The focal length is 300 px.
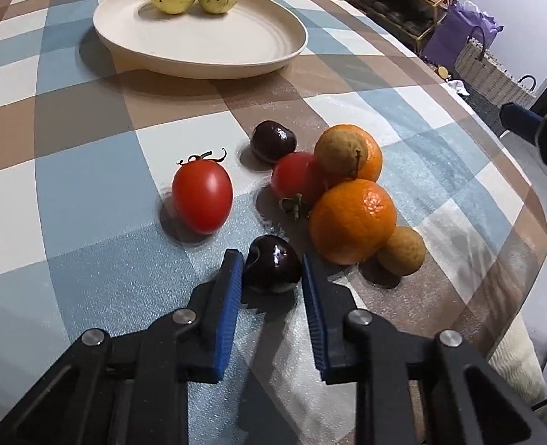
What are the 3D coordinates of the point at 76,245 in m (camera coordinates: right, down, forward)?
(-0.104, 0.015, 0.136)

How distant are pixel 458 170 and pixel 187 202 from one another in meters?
0.276

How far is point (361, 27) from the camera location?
43.6 centimetres

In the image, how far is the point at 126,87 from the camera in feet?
0.666

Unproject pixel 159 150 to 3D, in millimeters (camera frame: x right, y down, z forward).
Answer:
(-74, -45, 183)

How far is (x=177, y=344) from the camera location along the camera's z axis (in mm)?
73

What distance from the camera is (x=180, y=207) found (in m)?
0.147

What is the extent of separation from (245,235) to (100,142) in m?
0.115

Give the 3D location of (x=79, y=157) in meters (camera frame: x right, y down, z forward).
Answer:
(-0.124, -0.037, 0.161)

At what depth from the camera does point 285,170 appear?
0.563 feet

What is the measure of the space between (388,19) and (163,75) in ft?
6.048

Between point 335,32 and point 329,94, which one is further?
point 335,32

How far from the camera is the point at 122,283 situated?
0.136m

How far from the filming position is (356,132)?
0.160 metres

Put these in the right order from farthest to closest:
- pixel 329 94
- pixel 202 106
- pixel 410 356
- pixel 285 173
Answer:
pixel 329 94 > pixel 202 106 > pixel 285 173 > pixel 410 356

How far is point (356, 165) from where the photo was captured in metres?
0.154

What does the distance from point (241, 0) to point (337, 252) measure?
347 millimetres

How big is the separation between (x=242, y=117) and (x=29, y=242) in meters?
0.174

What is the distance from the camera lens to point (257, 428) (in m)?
0.119

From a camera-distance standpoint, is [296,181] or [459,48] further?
[459,48]

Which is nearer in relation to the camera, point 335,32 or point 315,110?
point 315,110

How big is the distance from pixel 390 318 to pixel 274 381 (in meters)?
0.080

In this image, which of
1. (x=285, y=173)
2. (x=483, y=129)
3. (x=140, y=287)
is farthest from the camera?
(x=483, y=129)
